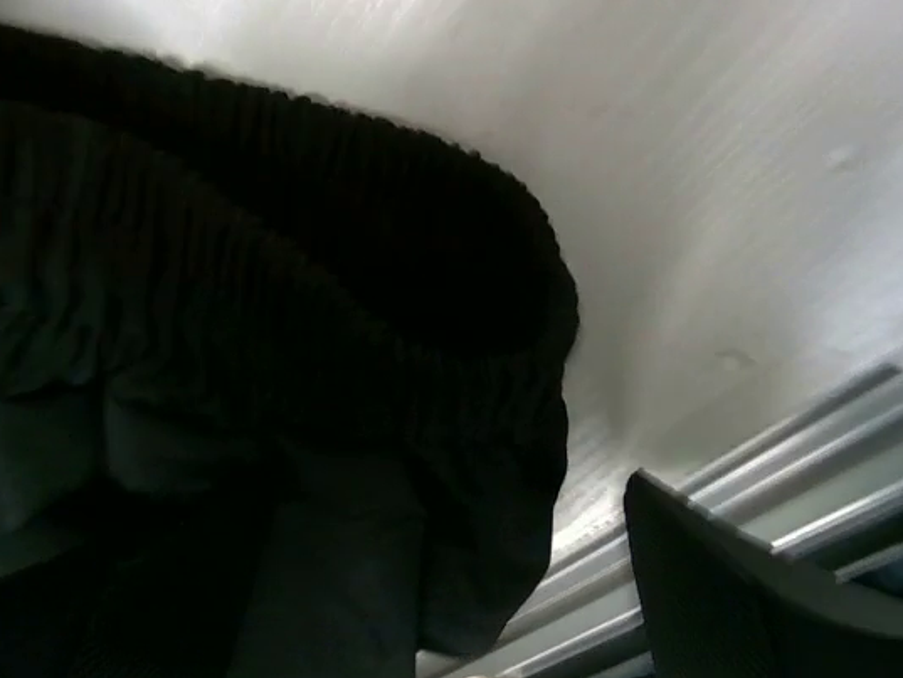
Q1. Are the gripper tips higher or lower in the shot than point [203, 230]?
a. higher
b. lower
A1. b

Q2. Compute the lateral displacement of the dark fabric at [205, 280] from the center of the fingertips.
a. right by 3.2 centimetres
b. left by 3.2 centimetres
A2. b

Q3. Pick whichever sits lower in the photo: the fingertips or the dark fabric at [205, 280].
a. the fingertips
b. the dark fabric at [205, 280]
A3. a

